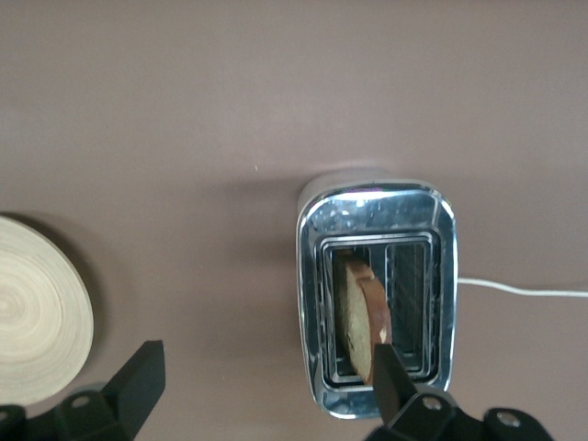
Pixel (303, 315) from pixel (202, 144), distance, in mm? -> 283 mm
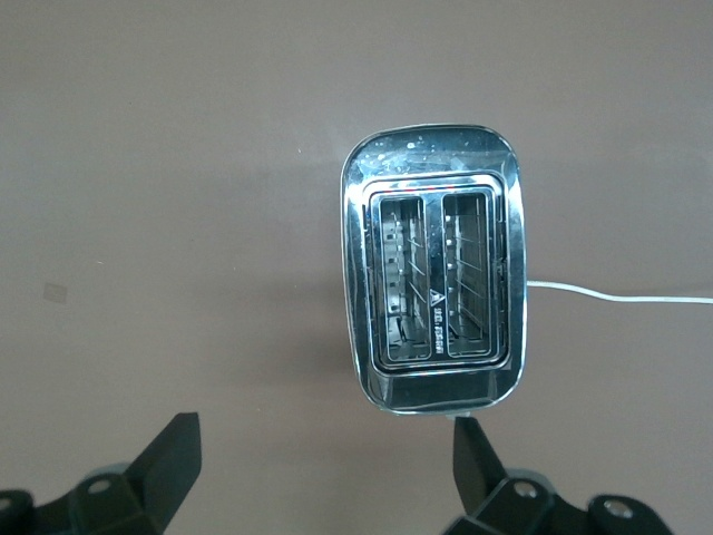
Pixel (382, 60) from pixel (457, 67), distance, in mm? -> 91 mm
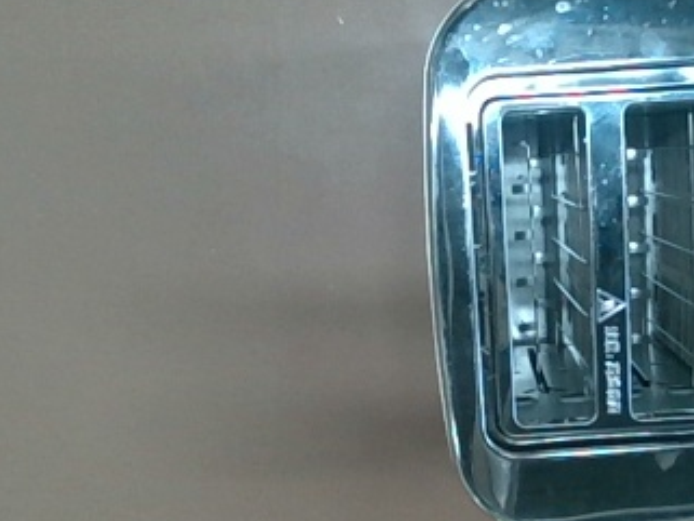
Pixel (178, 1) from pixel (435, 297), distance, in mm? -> 290 mm
